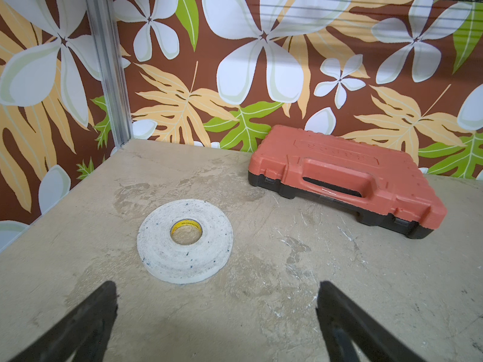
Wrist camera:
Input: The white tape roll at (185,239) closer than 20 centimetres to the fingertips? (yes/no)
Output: yes
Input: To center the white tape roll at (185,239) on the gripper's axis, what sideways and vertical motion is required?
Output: left: 3.8 centimetres, then down: 9.5 centimetres
